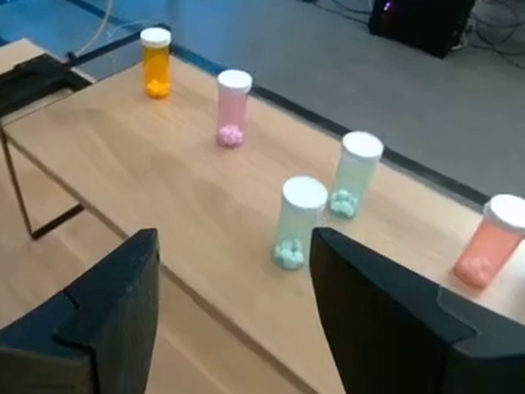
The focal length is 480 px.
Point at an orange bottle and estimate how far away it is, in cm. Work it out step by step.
Position in the image: (156, 62)
Endpoints: (156, 27), (156, 98)
Size in the image = 98 - 27 = 71 px
Actual size: about 6.6 cm
Depth = focal length * actual size / size in the image = 480 * 6.6 / 71 = 44.6 cm
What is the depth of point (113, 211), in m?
0.351
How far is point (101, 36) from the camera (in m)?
2.681
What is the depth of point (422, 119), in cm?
216.6
